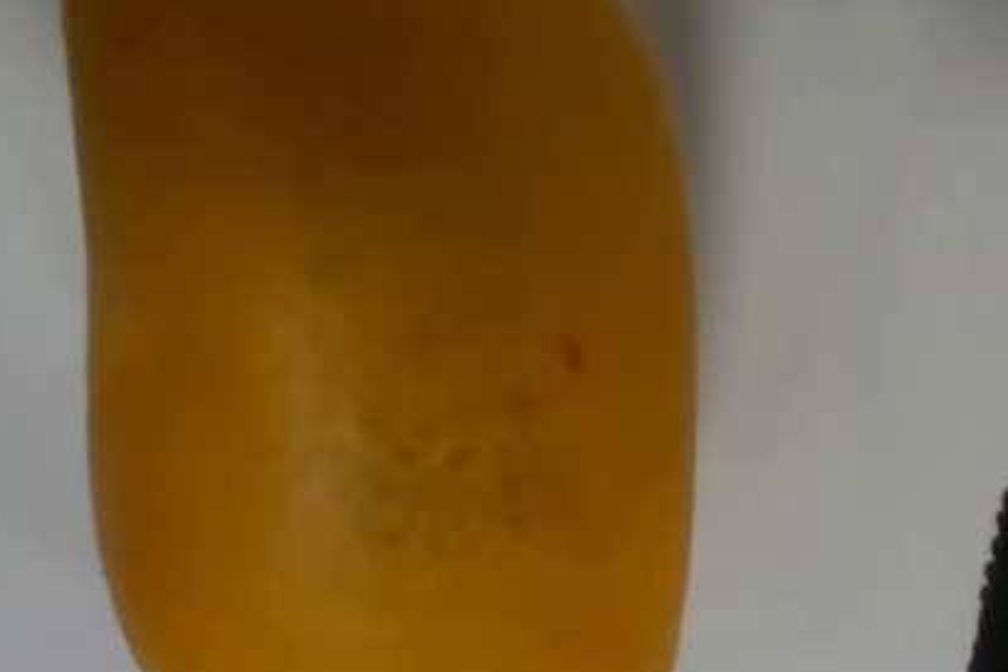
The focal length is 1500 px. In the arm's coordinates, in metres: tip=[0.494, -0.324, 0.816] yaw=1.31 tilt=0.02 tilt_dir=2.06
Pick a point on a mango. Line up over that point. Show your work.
Mango: at (384, 292)
Where the gripper would land: (415, 553)
Error right in the picture ≈ -0.003 m
Error up in the picture ≈ 0.022 m
Picture right, in the arm's axes = (cos(yaw), sin(yaw)) = (cos(1.31), sin(1.31)) = (0.258, 0.966)
Picture up, in the arm's axes = (-sin(yaw), cos(yaw)) = (-0.966, 0.258)
Move = error right × picture right + error up × picture up = -0.003 × (0.258, 0.966) + 0.022 × (-0.966, 0.258) = (-0.022, 0.003) m
Target = tip + move = (0.494, -0.324) + (-0.022, 0.003) = (0.472, -0.321) m
Distance to move = √((-0.022)² + 0.003²) = 0.022 m
Lined up already (within 0.02 m)? 0.022 ≥ 0.02, so no
